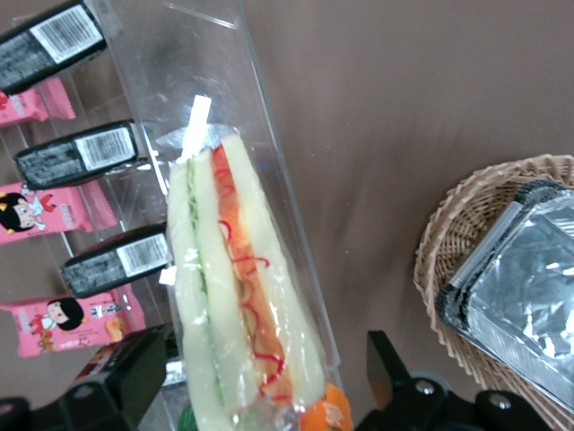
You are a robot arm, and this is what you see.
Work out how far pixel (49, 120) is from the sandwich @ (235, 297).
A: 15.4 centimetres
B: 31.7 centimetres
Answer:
B
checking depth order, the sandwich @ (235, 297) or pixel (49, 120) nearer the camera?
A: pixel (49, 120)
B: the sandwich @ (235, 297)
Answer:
B
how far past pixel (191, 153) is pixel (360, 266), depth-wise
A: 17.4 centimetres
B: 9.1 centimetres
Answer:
A
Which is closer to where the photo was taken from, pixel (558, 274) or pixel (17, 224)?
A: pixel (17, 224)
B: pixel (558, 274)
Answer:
A
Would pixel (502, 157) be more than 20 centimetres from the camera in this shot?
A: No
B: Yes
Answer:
B
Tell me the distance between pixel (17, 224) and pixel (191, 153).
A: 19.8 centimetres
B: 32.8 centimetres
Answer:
A
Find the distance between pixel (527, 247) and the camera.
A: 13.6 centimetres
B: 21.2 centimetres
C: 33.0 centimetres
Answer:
C
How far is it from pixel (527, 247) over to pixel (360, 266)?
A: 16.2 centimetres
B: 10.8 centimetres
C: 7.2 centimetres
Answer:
A
